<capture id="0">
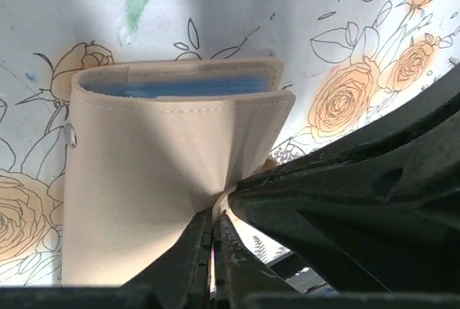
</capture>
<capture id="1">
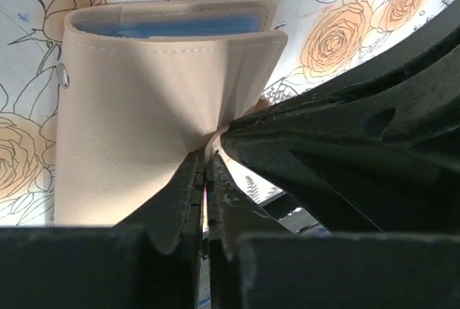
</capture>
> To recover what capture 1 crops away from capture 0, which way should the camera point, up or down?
Up
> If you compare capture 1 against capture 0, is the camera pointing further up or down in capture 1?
Down
